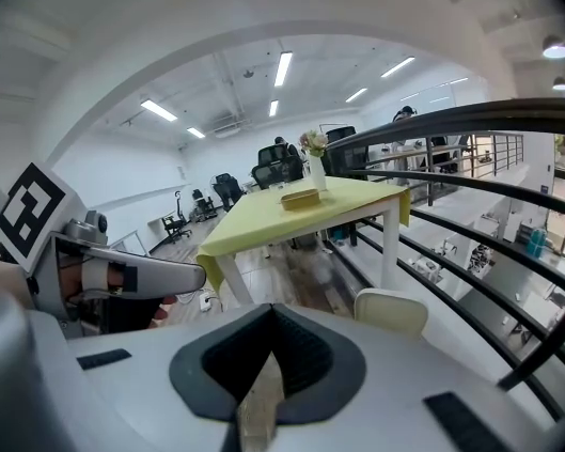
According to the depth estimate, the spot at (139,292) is 0.09 metres from the camera.
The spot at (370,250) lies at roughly 1.30 metres from the camera.
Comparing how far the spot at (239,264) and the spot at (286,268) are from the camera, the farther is the spot at (239,264).
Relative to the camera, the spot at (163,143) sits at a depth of 4.57 metres.
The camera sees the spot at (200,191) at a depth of 5.58 metres.
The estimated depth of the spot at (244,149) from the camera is 5.36 metres.
